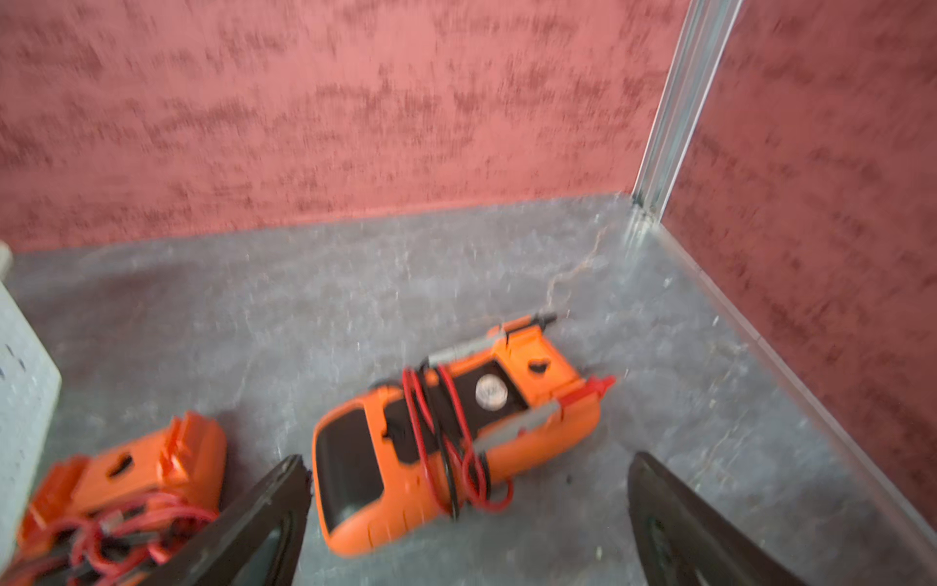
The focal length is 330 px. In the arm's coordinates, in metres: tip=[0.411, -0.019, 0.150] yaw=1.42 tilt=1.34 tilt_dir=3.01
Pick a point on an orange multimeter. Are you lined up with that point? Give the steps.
Orange multimeter: at (446, 436)
Spot straight below the gripper: (482, 582)
Gap right in the picture ≈ -0.017 m
Gap up in the picture ≈ 0.049 m
Picture right, in the arm's axes = (cos(yaw), sin(yaw)) = (cos(1.42), sin(1.42)) = (0.150, 0.989)
Picture up, in the arm's axes = (-sin(yaw), cos(yaw)) = (-0.989, 0.150)
Move = gap right * picture right + gap up * picture up = -0.017 * (0.150, 0.989) + 0.049 * (-0.989, 0.150) = (-0.051, -0.009) m
Target = tip + move = (0.411, -0.019) + (-0.051, -0.009) = (0.360, -0.028) m
Length of the move = sqrt((-0.051)^2 + (-0.009)^2) = 0.052 m
Lined up (within 0.02 m)? 0.052 >= 0.02, so no
